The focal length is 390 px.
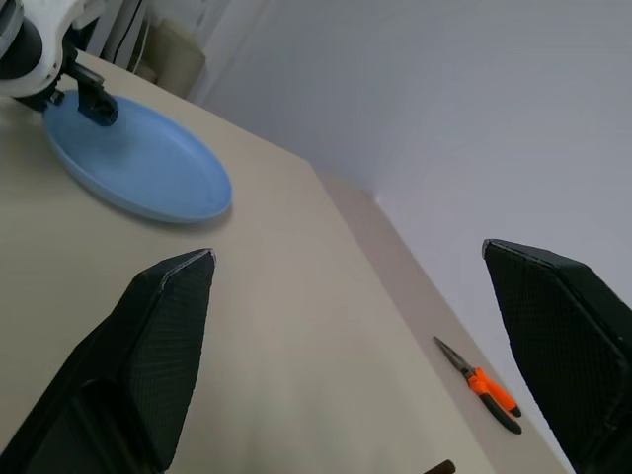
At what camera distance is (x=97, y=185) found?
315 millimetres

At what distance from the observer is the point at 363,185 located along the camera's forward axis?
2.848 feet

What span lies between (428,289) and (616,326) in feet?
2.10

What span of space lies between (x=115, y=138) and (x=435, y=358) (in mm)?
468

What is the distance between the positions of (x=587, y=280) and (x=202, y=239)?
0.35 m

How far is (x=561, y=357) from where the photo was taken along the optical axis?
0.07 meters

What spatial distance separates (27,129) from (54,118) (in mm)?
24

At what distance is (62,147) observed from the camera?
0.33 m

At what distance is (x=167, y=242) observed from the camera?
34.9 cm

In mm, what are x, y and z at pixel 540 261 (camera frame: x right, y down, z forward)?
(46, 5, 78)

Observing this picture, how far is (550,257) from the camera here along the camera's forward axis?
0.260ft

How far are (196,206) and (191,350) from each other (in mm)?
336

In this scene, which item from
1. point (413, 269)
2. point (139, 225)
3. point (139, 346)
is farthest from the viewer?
point (413, 269)

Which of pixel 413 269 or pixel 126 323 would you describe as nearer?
pixel 126 323

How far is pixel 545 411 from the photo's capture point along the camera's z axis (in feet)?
0.25

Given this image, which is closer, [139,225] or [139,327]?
[139,327]

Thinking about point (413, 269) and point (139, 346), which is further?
point (413, 269)

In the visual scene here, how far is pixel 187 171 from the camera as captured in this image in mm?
450

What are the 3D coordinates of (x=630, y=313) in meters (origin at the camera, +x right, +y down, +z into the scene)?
(0.053, 0.013, 0.064)

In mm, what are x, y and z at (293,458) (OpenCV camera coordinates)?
(-12, 154, 268)

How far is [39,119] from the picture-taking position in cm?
35.1

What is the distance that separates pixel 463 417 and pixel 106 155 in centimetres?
47.5

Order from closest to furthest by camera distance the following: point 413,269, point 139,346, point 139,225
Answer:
point 139,346 < point 139,225 < point 413,269
